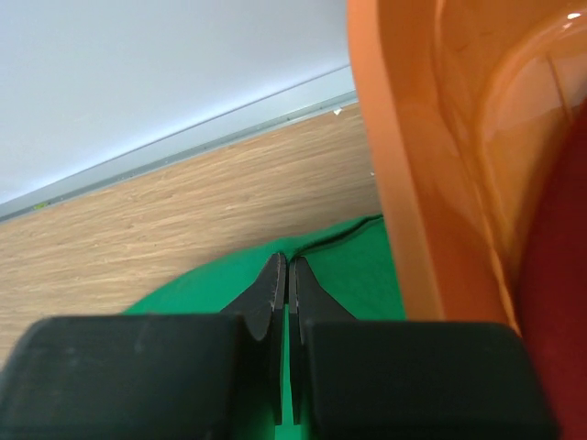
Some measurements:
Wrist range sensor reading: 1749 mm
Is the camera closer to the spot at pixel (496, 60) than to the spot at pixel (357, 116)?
Yes.

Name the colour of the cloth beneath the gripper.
The cloth is green.

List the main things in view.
In view are a black gripper, a green cloth, a glossy orange plastic object, a dark red area at the right edge, a wood-look surface and a pale panel.

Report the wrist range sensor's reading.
The wrist range sensor reads 1749 mm.

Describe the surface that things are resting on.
It is a light brown surface with a wood-grain look.

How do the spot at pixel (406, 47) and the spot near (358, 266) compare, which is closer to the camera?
The spot at pixel (406, 47) is nearer the lens.

